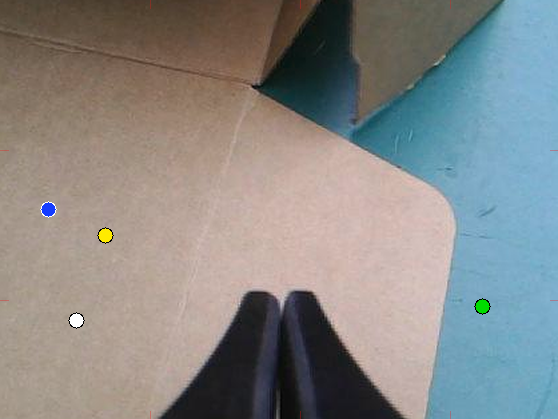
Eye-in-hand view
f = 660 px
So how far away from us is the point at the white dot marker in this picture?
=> 26.1 centimetres
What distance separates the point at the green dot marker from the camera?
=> 25.7 centimetres
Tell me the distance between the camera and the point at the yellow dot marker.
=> 27.0 centimetres
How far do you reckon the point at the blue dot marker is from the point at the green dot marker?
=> 17.8 centimetres
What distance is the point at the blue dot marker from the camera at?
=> 27.4 centimetres
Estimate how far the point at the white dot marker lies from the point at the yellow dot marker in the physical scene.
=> 3.5 centimetres
